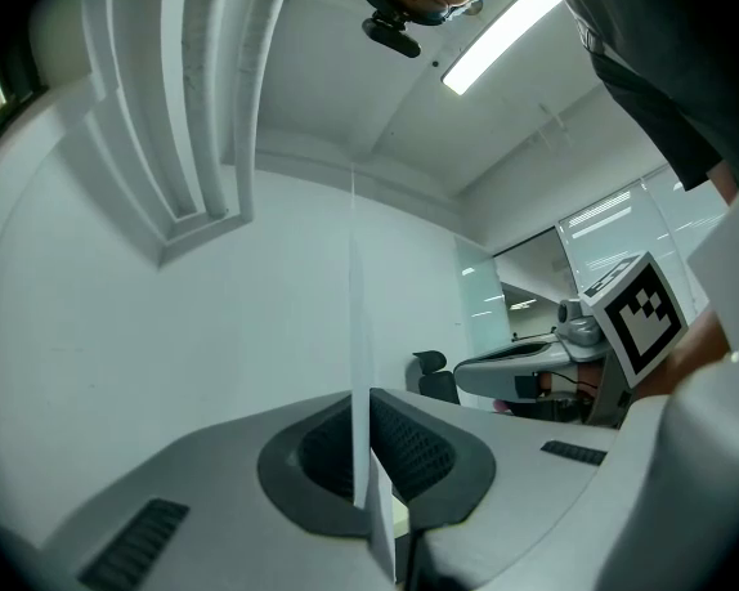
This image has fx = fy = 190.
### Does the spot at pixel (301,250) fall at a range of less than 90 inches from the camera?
Yes.

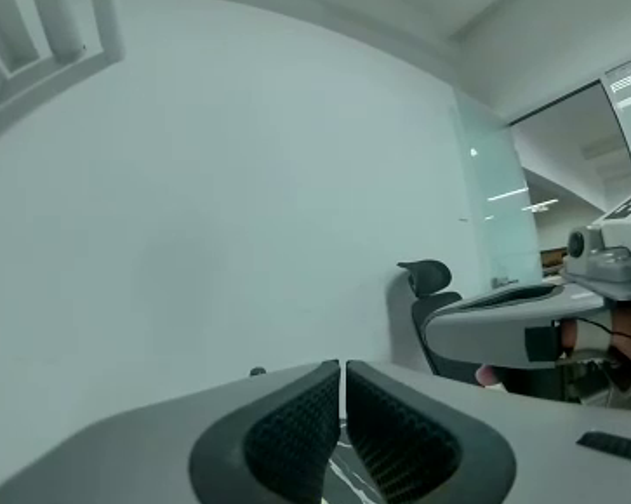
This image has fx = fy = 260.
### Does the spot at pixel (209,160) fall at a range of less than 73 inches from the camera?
Yes.

